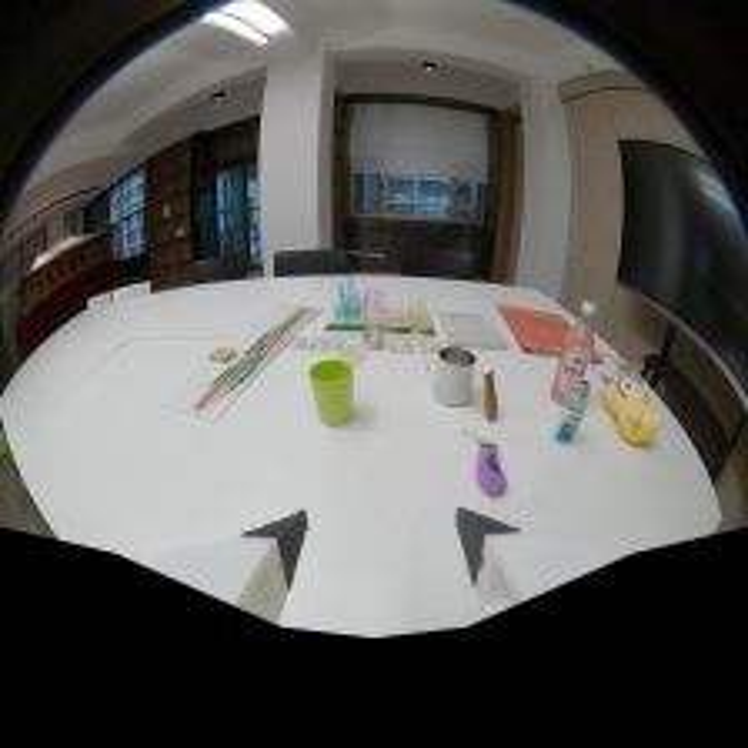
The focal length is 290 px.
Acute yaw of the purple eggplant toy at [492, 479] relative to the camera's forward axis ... 1°
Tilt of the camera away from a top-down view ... 58°
